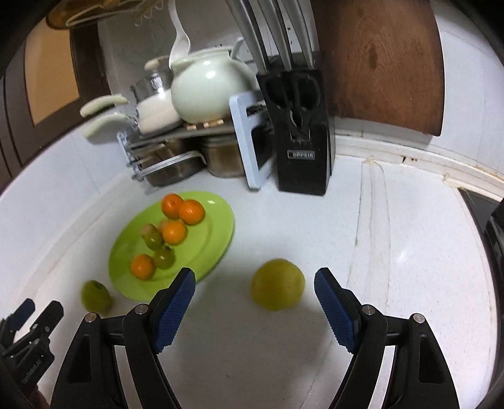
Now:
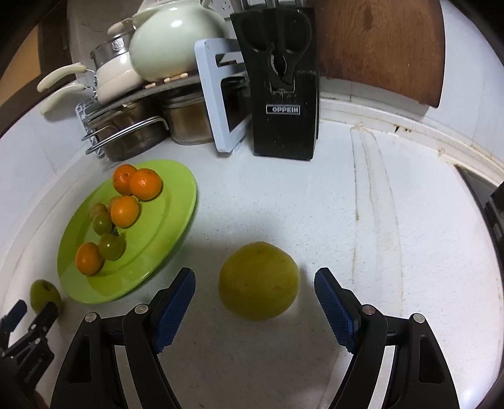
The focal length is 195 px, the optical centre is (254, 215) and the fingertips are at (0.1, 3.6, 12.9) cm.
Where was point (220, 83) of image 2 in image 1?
[250, 132]
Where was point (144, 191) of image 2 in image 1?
[191, 217]
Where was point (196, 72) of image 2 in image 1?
[230, 120]
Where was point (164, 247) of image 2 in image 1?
[208, 262]
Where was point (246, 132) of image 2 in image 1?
[272, 170]
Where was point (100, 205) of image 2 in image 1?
[150, 225]
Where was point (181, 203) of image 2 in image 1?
[221, 229]
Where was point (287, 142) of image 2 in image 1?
[304, 181]
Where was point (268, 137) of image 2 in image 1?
[289, 176]
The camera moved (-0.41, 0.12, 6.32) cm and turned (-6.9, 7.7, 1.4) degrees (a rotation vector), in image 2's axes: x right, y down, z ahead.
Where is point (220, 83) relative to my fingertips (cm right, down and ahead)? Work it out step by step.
Match in image 1: (250, 132)
Lens distortion: too large to triangulate
Depth ≈ 19.2 cm
Right of the camera ≈ -4.1 cm
Down from the camera ≈ -16.0 cm
From the fingertips = (right, down, depth) − fingertips = (-4.1, -16.0, 19.2) − (0.1, 3.6, 12.9) = (-4.2, -19.6, 6.3) cm
Between the fingers? no
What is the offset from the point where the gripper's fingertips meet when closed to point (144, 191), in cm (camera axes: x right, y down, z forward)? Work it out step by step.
Match in image 1: (191, 217)
Lens distortion: too large to triangulate
Depth ≈ 19.6 cm
Right of the camera ≈ -12.6 cm
Down from the camera ≈ -2.9 cm
From the fingertips = (right, down, depth) − fingertips = (-12.6, -2.9, 19.6) − (0.1, 3.6, 12.9) = (-12.7, -6.5, 6.7) cm
Between the fingers? no
